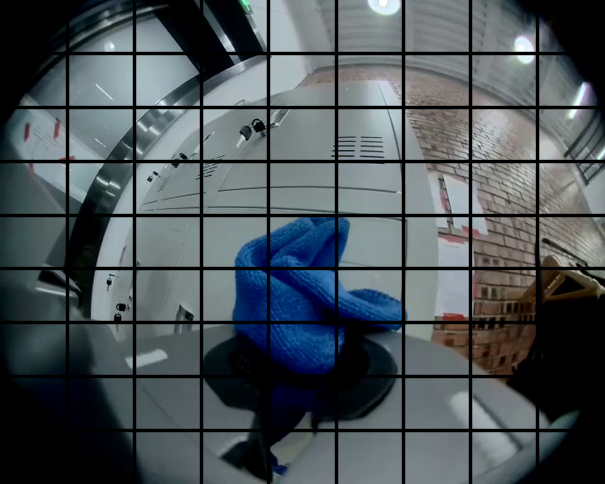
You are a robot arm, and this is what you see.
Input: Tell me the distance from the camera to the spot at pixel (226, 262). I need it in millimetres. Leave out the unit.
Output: 151
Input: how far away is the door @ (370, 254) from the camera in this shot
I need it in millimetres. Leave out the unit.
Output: 113
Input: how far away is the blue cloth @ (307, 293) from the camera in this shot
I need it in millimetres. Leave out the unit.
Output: 62
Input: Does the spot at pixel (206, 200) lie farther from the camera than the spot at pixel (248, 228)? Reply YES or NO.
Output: YES
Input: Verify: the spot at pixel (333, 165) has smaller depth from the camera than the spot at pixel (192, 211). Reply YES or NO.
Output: YES
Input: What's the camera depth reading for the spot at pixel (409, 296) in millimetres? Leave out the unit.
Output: 92
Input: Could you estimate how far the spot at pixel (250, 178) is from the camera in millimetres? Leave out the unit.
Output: 193
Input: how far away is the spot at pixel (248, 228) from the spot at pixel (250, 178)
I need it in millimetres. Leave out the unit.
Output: 86
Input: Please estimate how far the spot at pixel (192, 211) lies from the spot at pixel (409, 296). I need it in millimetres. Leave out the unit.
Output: 319
